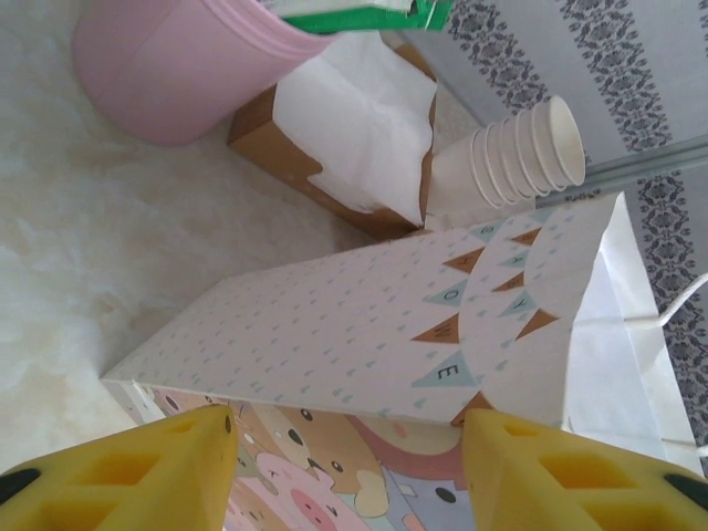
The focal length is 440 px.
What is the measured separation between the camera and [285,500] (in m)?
0.192

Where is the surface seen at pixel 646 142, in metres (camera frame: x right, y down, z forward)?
(0.551, -0.233, 0.790)

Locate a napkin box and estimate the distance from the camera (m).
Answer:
(344,145), 0.397 m

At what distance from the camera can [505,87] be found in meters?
0.706

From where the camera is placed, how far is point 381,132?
1.434ft

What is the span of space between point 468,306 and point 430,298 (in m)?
0.018

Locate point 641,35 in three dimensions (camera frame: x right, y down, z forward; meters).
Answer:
(0.404, -0.320, 0.591)

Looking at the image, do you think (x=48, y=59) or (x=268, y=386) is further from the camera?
(x=48, y=59)

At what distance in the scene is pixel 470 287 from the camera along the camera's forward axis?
14.8 cm

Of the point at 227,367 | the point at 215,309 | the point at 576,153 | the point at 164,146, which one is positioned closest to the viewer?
the point at 227,367

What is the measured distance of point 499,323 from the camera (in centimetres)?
12.4

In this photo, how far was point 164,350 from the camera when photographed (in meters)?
0.244

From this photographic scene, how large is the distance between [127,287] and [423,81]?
15.56 inches

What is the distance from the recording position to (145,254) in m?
0.296

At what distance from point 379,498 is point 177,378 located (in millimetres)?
110

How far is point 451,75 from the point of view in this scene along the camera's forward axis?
0.694 metres

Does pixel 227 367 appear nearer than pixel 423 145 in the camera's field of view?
Yes

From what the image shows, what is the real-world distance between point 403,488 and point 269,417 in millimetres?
52

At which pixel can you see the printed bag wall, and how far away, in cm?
[365, 333], 15.4 cm
